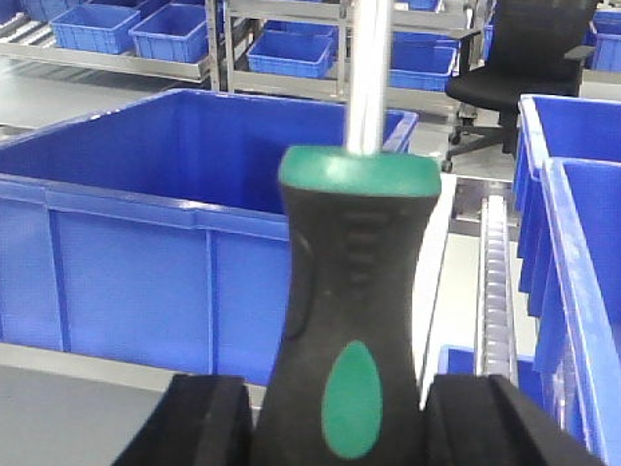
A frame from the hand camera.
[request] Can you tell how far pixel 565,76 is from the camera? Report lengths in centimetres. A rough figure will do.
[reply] 277 cm or so.
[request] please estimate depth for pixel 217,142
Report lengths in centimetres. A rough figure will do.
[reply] I'd estimate 95 cm.
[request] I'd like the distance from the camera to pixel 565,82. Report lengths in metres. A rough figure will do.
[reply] Estimated at 2.75 m.
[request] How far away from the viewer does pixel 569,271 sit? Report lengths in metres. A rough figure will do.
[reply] Roughly 0.41 m from the viewpoint.
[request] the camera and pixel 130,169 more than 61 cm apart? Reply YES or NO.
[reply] YES.
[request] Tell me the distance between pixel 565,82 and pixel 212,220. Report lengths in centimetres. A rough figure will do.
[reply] They're about 262 cm apart.
